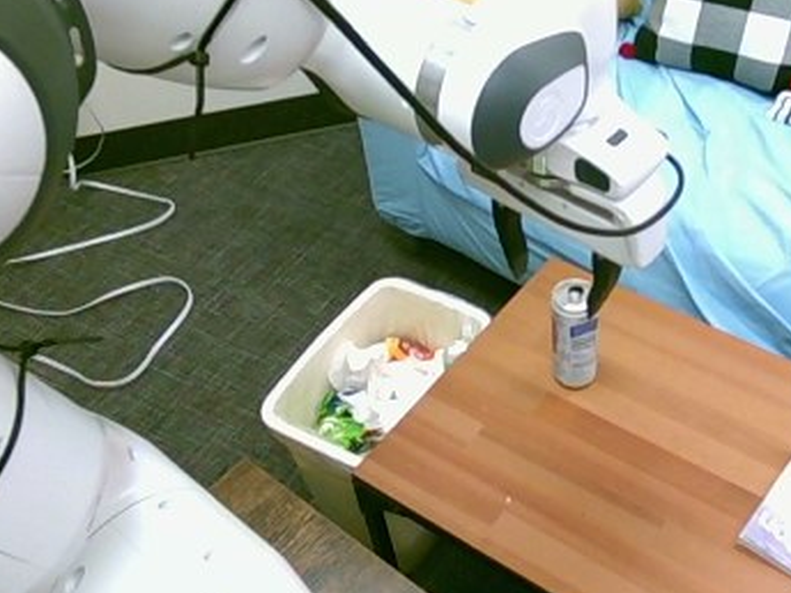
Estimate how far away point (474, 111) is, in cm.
56.5
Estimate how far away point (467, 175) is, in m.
0.809
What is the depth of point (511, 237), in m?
0.836
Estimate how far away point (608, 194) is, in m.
0.690
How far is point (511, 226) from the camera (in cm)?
82.5
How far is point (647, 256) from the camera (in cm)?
72.4
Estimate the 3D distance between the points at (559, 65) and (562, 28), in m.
0.031
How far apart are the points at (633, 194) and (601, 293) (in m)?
0.136
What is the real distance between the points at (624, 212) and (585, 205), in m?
0.048
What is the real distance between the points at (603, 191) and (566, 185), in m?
0.057
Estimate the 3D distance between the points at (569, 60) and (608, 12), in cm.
6.7
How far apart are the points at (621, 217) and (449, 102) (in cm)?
19.0
